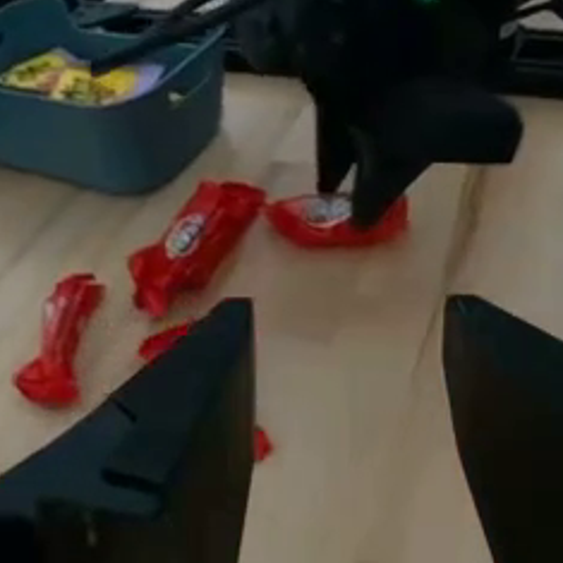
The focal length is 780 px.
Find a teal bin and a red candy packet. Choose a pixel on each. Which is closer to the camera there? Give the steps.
Teal bin: pixel (116, 147), depth: about 49.2 cm
Red candy packet: pixel (176, 264), depth: about 43.2 cm
Compare the depths: 43.2 < 49.2
Closer to the camera: red candy packet
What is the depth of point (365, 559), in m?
0.30
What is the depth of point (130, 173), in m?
0.51
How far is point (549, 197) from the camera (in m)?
0.47
